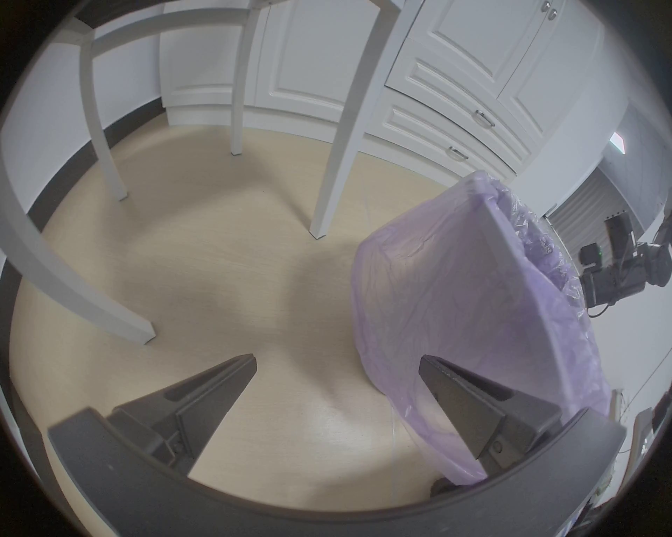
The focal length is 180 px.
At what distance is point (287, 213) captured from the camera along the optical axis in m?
0.358

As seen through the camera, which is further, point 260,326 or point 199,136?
point 199,136

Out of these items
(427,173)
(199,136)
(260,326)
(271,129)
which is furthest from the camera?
(427,173)

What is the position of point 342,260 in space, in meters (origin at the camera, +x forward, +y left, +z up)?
(0.337, -0.013, 0.016)

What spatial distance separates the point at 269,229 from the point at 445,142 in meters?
0.741

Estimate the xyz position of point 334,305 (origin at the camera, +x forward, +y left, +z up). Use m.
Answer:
(0.287, 0.002, -0.058)

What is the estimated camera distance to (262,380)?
202mm

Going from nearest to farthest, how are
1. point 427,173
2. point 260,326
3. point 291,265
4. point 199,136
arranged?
point 260,326 → point 291,265 → point 199,136 → point 427,173

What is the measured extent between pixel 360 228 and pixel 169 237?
38.7 centimetres

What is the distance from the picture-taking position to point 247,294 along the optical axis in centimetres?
25.3

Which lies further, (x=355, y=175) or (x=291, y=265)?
(x=355, y=175)

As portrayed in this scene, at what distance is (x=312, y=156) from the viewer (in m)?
0.517

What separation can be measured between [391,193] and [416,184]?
206 millimetres

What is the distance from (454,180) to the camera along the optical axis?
713 mm

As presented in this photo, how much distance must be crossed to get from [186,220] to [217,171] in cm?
17.8

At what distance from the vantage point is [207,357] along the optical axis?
0.193 meters

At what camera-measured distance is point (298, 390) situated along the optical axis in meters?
0.208

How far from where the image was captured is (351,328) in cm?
27.6

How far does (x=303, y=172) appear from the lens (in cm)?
45.4

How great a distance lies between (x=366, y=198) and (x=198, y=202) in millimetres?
406

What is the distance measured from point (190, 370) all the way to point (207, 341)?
4.7 cm

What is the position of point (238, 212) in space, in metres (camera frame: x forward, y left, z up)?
(0.325, 0.194, 0.113)

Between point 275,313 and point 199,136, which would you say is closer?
point 275,313
